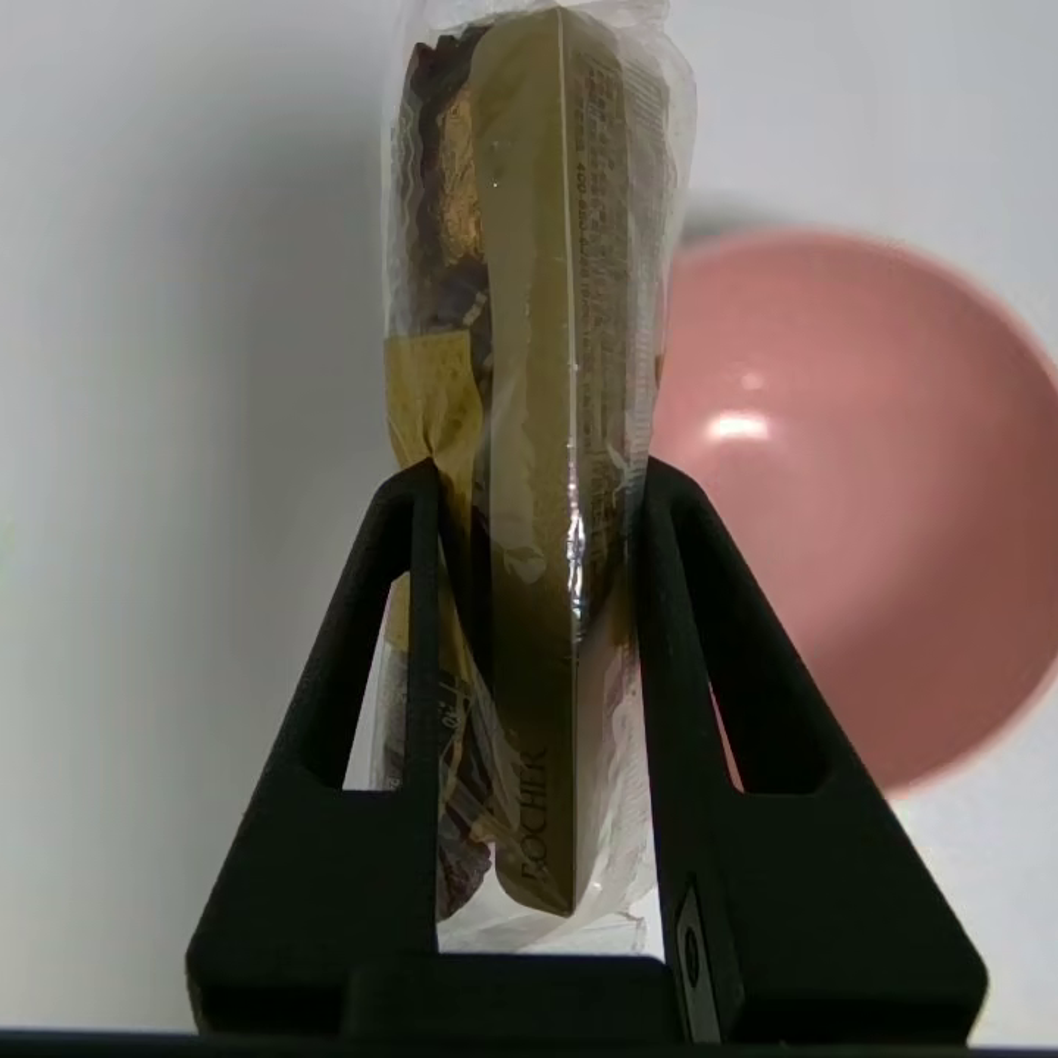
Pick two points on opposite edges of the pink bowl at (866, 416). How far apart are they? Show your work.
Physical span ≈ 13.9 cm
Opposite edges: (737, 236), (1042, 688)
Span in the image = sqrt((1042 - 737)^2 + (688 - 236)^2) = 545 px
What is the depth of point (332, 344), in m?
0.336
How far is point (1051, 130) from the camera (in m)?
0.315
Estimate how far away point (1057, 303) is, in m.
0.312
